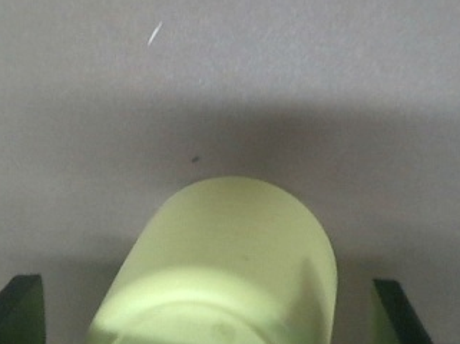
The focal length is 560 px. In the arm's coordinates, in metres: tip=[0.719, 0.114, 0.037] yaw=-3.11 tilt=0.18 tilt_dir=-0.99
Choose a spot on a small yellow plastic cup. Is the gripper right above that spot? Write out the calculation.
Small yellow plastic cup: pixel (211, 318)
Going straight down, the gripper lands at: (212, 293)
Offset right in the picture ≈ 0.006 m
Offset up in the picture ≈ 0.009 m (measured parallel to the ground, though from here the point appears below the landing spot)
Picture right, in the arm's axes = (cos(yaw), sin(yaw)) = (cos(-3.11), sin(-3.11)) = (-1.000, -0.032)
Picture up, in the arm's axes = (-sin(yaw), cos(yaw)) = (0.032, -1.000)
Move = offset right × picture right + offset up × picture up = 0.006 × (-1.000, -0.032) + 0.009 × (0.032, -1.000) = (-0.006, -0.009) m
New position = tip + move = (0.719, 0.114) + (-0.006, -0.009) = (0.713, 0.105) m
Distance to move = √((-0.006)² + (-0.009)²) = 0.011 m
Lined up (within 0.02 m)? 0.011 < 0.02, so yes
